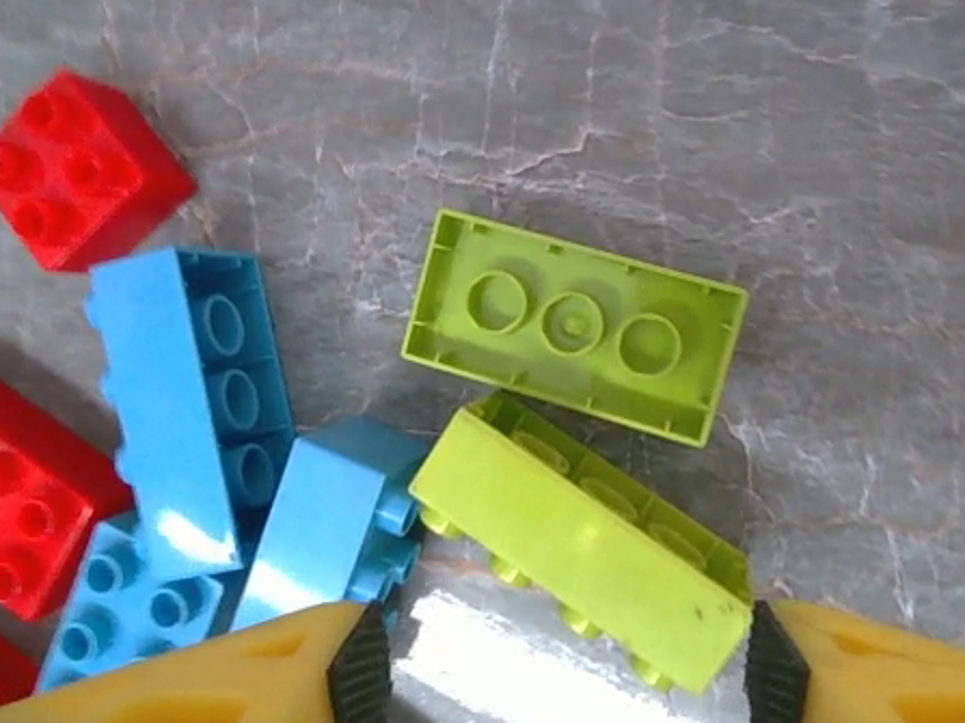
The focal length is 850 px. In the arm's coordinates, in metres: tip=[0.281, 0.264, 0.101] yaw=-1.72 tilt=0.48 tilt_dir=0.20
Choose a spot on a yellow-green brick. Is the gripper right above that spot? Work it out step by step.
Yellow-green brick: at (588, 549)
Spot straight below the gripper: (623, 517)
Gap right in the picture ~ -0.006 m
Gap up in the picture ~ -0.005 m
Picture right, in the arm's axes = (cos(yaw), sin(yaw)) = (cos(-1.72), sin(-1.72)) = (-0.149, -0.989)
Picture up, in the arm's axes = (-sin(yaw), cos(yaw)) = (0.989, -0.149)
Move = gap right * picture right + gap up * picture up = -0.006 * (-0.149, -0.989) + (-0.005) * (0.989, -0.149) = (-0.004, 0.007) m
Goal = tip + move = (0.281, 0.264) + (-0.004, 0.007) = (0.277, 0.271) m
Length of the move = sqrt((-0.004)**2 + 0.007**2) = 0.008 m
Lined up (within 0.02 m)? 0.008 < 0.02, so yes
